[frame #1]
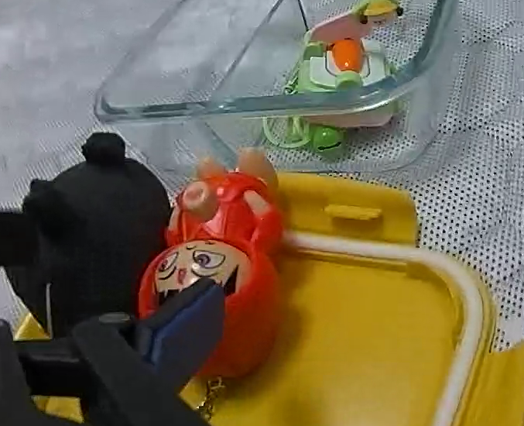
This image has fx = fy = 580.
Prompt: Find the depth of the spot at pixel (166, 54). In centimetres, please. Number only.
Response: 42.8

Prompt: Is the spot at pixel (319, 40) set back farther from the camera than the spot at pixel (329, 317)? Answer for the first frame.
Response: Yes

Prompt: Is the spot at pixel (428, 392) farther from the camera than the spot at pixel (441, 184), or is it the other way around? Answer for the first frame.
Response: spot at pixel (441, 184)

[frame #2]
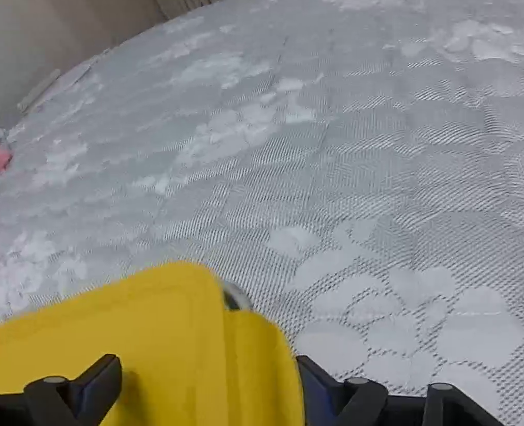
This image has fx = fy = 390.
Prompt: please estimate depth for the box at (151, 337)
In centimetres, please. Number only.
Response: 14.3

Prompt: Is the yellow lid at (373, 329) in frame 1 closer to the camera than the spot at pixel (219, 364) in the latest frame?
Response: No

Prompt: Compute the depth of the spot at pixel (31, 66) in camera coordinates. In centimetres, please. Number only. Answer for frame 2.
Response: 117.5

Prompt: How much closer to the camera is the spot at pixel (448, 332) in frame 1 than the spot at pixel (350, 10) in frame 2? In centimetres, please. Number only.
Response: 36.3

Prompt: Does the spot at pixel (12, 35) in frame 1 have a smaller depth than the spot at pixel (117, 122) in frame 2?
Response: No

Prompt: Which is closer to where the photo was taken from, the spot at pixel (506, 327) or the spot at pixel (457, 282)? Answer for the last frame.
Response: spot at pixel (506, 327)

